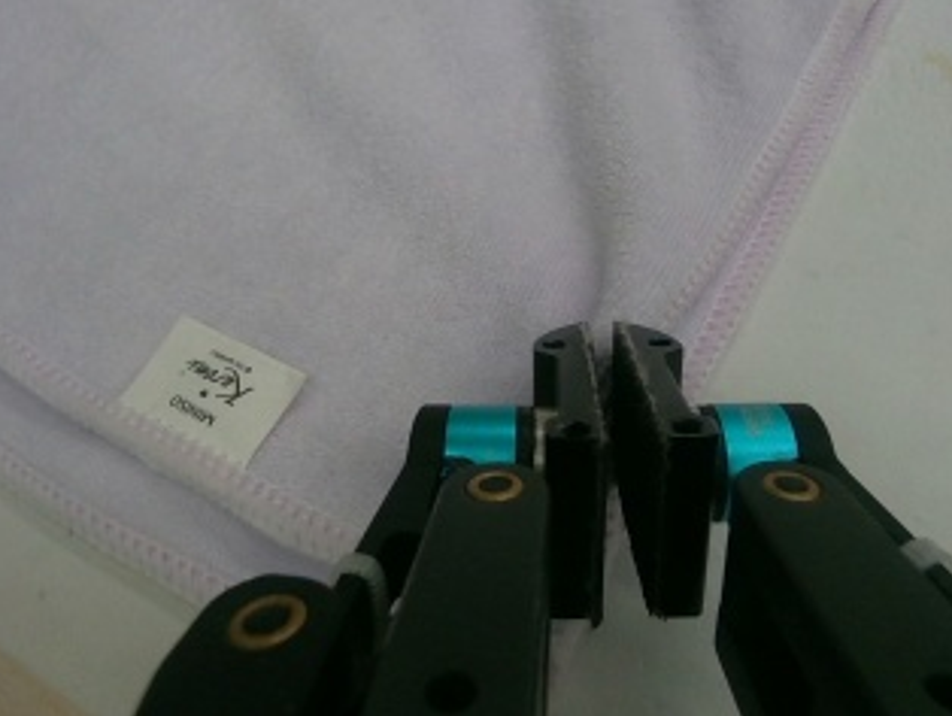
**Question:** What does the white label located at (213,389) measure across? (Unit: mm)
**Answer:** 20 mm.

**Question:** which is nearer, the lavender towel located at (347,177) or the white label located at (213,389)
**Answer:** The white label.

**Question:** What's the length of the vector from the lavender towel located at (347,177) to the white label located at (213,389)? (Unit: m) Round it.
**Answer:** 0.05 m.

